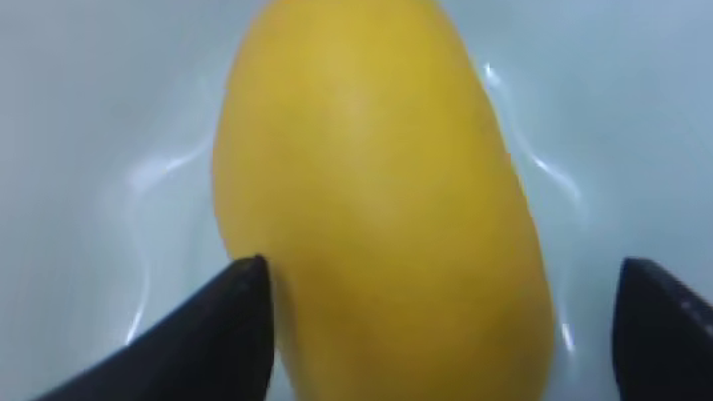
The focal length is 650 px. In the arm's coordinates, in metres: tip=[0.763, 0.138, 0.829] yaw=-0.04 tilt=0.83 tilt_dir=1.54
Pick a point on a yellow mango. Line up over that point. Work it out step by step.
Yellow mango: pixel (381, 207)
Going straight down, the gripper lands at: (438, 302)
Error right in the picture ≈ -0.010 m
Error up in the picture ≈ 0.013 m
Picture right, in the arm's axes = (cos(yaw), sin(yaw)) = (cos(-0.04), sin(-0.04)) = (0.999, -0.040)
Picture up, in the arm's axes = (-sin(yaw), cos(yaw)) = (0.040, 0.999)
Move = error right · picture right + error up · picture up = -0.010 · (0.999, -0.040) + 0.013 · (0.040, 0.999) = (-0.009, 0.013) m
Goal = tip + move = (0.763, 0.138) + (-0.009, 0.013) = (0.754, 0.151) m
Length of the move = √((-0.009)² + 0.013²) = 0.016 m
Lined up before moving (within 0.02 m)? 0.016 < 0.02, so yes
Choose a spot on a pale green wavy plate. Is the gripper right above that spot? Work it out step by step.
Pale green wavy plate: pixel (664, 73)
Going straight down, the gripper lands at: (438, 302)
Error right in the picture ≈ 0.053 m
Error up in the picture ≈ 0.055 m
Picture right, in the arm's axes = (cos(yaw), sin(yaw)) = (cos(-0.04), sin(-0.04)) = (0.999, -0.040)
Picture up, in the arm's axes = (-sin(yaw), cos(yaw)) = (0.040, 0.999)
Move = error right · picture right + error up · picture up = 0.053 · (0.999, -0.040) + 0.055 · (0.040, 0.999) = (0.055, 0.053) m
Goal = tip + move = (0.763, 0.138) + (0.055, 0.053) = (0.818, 0.191) m
Length of the move = √(0.055² + 0.053²) = 0.076 m
Lined up (within 0.02 m)? 0.076 ≥ 0.02, so no
